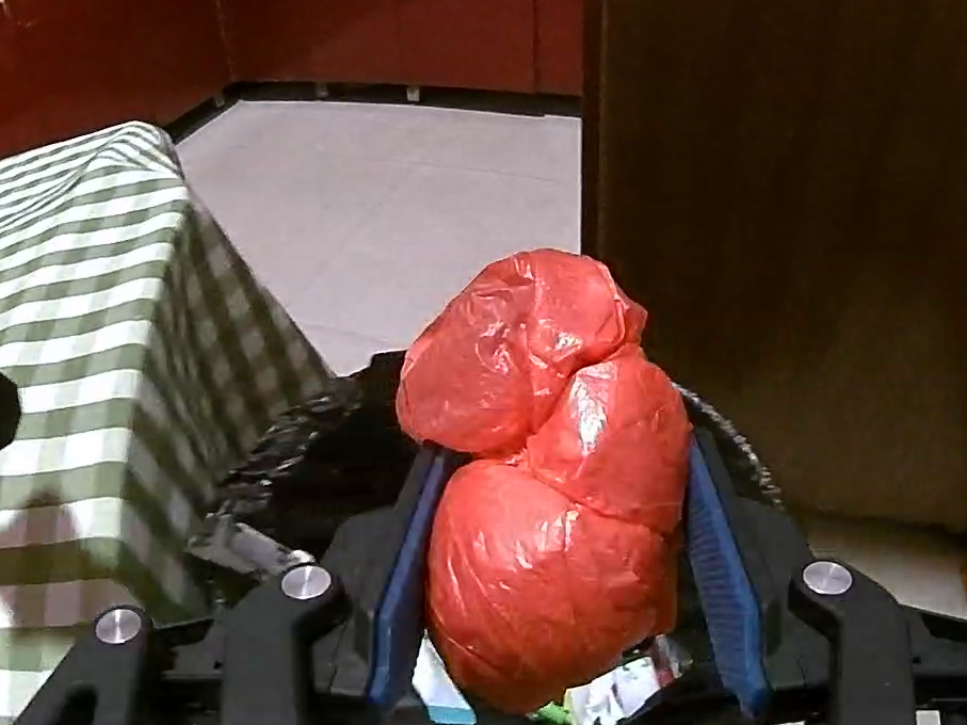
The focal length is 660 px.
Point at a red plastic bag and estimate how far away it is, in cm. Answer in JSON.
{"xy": [486, 374], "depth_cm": 11.1}
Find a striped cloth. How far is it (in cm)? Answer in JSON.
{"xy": [148, 354], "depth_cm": 20.7}
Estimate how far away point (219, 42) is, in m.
1.743
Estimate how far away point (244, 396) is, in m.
0.350
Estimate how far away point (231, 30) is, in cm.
173.4
